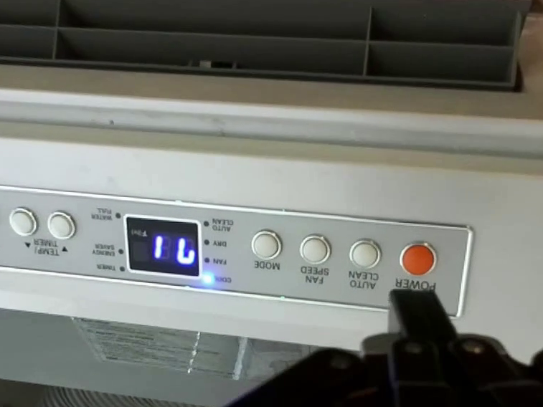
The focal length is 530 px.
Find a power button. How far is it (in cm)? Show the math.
Location: (418, 259)
Edges: (400, 259), (435, 259)
Span in pixels = 435 - 400 = 35 px
True span ~ 1.7 cm
Depth = focal length * true span / span in pixels = 530 * 1.7 / 35 = 25.7 cm
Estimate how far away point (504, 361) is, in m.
0.123
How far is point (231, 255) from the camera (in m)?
0.277
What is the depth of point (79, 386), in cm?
41.2
